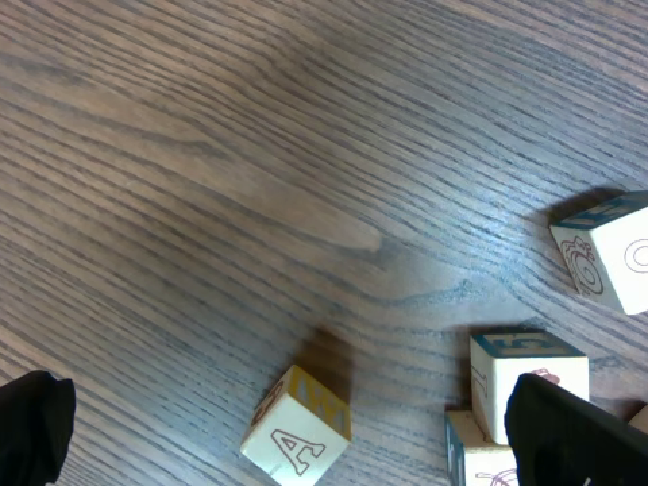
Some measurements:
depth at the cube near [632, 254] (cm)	13.7
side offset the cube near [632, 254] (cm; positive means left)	-11.4
